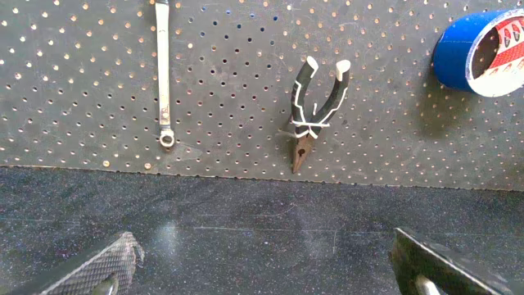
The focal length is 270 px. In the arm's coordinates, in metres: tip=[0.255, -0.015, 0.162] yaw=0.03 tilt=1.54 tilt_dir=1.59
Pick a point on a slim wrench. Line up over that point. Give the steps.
Slim wrench: at (164, 74)
Spot straight below the gripper: below the image
Offset right in the image: about -0.116 m
Offset up in the image: about 0.226 m
Image right, in the arm's axes = (cos(yaw), sin(yaw)) = (cos(0.03), sin(0.03)) = (1.000, 0.030)
Image up, in the arm's axes = (-sin(yaw), cos(yaw)) = (-0.030, 1.000)
Move = offset right * image right + offset up * image up = -0.116 * (1.000, 0.030) + 0.226 * (-0.030, 1.000) = (-0.123, 0.223) m
Target = tip + move = (0.255, -0.015) + (-0.123, 0.223) = (0.132, 0.208) m
Distance to move = sqrt((-0.123)^2 + 0.223^2) = 0.255 m
Lined up already (within 0.02 m)? 0.255 >= 0.02, so no
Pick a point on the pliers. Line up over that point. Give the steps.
Pliers: at (308, 128)
Spot straight below the gripper: below the image
Offset right in the image: about 0.056 m
Offset up in the image: about 0.226 m
Image right, in the arm's axes = (cos(yaw), sin(yaw)) = (cos(0.03), sin(0.03)) = (1.000, 0.030)
Image up, in the arm's axes = (-sin(yaw), cos(yaw)) = (-0.030, 1.000)
Move = offset right * image right + offset up * image up = 0.056 * (1.000, 0.030) + 0.226 * (-0.030, 1.000) = (0.049, 0.228) m
Target = tip + move = (0.255, -0.015) + (0.049, 0.228) = (0.304, 0.213) m
Distance to move = sqrt(0.049^2 + 0.228^2) = 0.233 m
Lined up already (within 0.02 m)? 0.233 >= 0.02, so no
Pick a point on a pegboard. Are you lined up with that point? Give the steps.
Pegboard: at (417, 133)
Spot straight below the gripper: below the image
Offset right in the image: about 0.220 m
Offset up in the image: about 0.280 m
Image right, in the arm's axes = (cos(yaw), sin(yaw)) = (cos(0.03), sin(0.03)) = (1.000, 0.030)
Image up, in the arm's axes = (-sin(yaw), cos(yaw)) = (-0.030, 1.000)
Move = offset right * image right + offset up * image up = 0.220 * (1.000, 0.030) + 0.280 * (-0.030, 1.000) = (0.212, 0.287) m
Target = tip + move = (0.255, -0.015) + (0.212, 0.287) = (0.467, 0.272) m
Distance to move = sqrt(0.212^2 + 0.287^2) = 0.357 m
Lined up (within 0.02 m)? 0.357 >= 0.02, so no
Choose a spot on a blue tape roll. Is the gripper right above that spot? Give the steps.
Blue tape roll: at (463, 36)
Spot straight below the gripper: below the image
Offset right in the image: about 0.198 m
Offset up in the image: about 0.251 m
Image right, in the arm's axes = (cos(yaw), sin(yaw)) = (cos(0.03), sin(0.03)) = (1.000, 0.030)
Image up, in the arm's axes = (-sin(yaw), cos(yaw)) = (-0.030, 1.000)
Move = offset right * image right + offset up * image up = 0.198 * (1.000, 0.030) + 0.251 * (-0.030, 1.000) = (0.190, 0.257) m
Target = tip + move = (0.255, -0.015) + (0.190, 0.257) = (0.445, 0.242) m
Distance to move = sqrt(0.190^2 + 0.257^2) = 0.320 m
Lined up (within 0.02 m)? 0.320 >= 0.02, so no
